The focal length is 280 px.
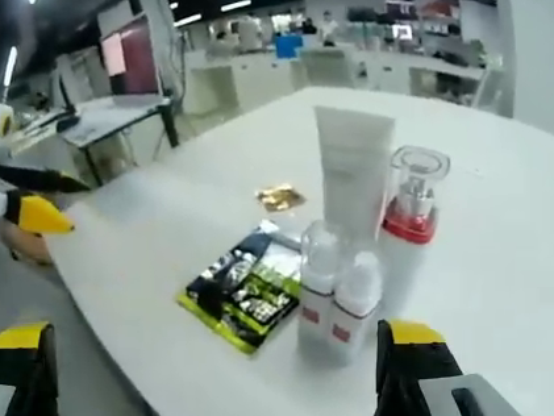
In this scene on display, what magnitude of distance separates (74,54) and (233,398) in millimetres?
5104

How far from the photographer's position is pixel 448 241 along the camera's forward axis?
0.32m

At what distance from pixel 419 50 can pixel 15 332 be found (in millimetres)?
5060

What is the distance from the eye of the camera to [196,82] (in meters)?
3.13

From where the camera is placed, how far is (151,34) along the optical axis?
1.737ft

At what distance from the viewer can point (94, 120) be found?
0.64m

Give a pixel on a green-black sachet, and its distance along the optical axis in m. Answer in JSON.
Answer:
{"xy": [246, 285], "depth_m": 0.298}

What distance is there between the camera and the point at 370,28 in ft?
12.57

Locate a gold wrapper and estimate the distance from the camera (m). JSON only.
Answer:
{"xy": [279, 198], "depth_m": 0.446}

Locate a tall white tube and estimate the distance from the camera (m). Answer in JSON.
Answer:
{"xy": [350, 175], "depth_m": 0.194}

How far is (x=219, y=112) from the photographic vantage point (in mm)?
3336

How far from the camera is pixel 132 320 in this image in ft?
0.86

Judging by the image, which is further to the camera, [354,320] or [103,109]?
[103,109]

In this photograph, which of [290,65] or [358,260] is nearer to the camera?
[358,260]

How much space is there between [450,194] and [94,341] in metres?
0.56

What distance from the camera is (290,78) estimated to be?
8.051 feet

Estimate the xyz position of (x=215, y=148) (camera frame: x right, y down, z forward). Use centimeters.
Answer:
(-14.9, -14.8, 66.3)

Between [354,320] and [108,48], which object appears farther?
[108,48]

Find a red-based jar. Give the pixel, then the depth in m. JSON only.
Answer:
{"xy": [415, 198], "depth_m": 0.163}

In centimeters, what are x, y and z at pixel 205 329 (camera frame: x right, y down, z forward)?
(-6.7, 12.3, 25.5)

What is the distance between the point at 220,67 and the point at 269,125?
105.32 inches
